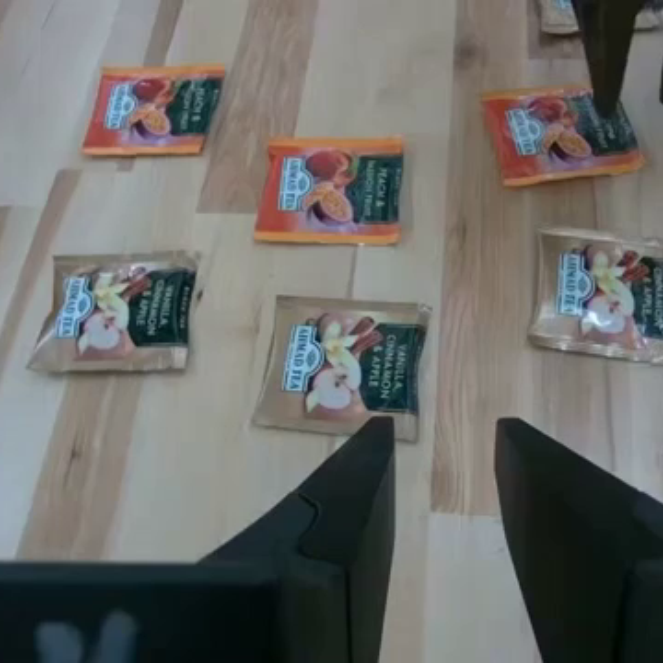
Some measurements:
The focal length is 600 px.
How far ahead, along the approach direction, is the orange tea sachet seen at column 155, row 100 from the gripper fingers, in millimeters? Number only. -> 277
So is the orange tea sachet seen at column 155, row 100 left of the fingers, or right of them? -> left
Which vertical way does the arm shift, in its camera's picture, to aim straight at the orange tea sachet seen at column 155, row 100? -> up
